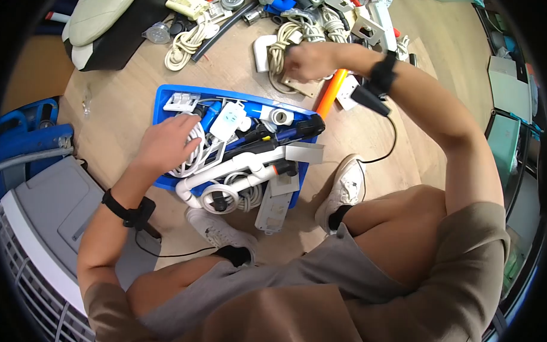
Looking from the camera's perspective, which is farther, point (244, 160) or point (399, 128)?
point (399, 128)

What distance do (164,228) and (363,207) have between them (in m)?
0.672

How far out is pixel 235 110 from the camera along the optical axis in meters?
0.400

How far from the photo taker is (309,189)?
24.70 inches

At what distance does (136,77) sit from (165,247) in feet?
2.195

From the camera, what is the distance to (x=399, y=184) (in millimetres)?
678

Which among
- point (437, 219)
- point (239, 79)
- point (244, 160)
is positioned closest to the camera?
point (437, 219)

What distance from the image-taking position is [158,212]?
22.36 inches

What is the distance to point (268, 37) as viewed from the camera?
0.395 m

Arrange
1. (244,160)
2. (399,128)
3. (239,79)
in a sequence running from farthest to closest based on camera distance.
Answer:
1. (399,128)
2. (239,79)
3. (244,160)

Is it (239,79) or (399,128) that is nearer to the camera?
(239,79)

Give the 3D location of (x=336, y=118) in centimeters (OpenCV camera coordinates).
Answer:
(19.6, -16.5, 53.4)

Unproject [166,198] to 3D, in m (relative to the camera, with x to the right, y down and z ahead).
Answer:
(-0.376, 0.094, 0.565)

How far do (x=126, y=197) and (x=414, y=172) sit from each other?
100.1cm

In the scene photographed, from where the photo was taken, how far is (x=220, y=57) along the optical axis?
0.423 metres

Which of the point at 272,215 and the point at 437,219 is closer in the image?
the point at 437,219

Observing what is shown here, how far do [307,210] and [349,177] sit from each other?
0.647 ft

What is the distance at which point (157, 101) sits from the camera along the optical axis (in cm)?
37.4

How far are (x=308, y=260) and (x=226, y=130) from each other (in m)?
0.370

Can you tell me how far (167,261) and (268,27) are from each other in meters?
0.850

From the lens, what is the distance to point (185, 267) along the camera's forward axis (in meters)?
0.294

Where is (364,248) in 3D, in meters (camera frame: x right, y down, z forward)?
(0.140, 0.119, 0.240)

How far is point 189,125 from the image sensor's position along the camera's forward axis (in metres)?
0.313
